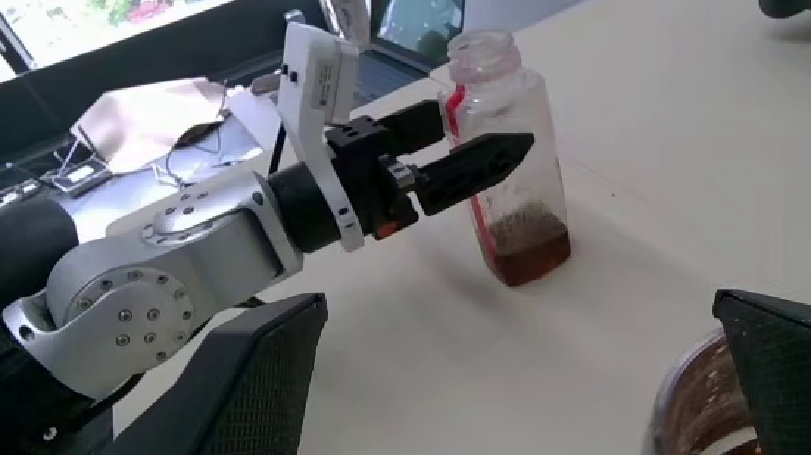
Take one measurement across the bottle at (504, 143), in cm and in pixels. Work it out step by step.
Real span ≈ 15.8 cm
Endpoints: (479, 31), (535, 278)
Span in pixels = sqrt((535 - 479)^2 + (278 - 31)^2) = 253 px
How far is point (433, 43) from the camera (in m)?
1.02
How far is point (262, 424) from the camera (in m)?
0.07
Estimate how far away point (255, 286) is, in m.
0.31
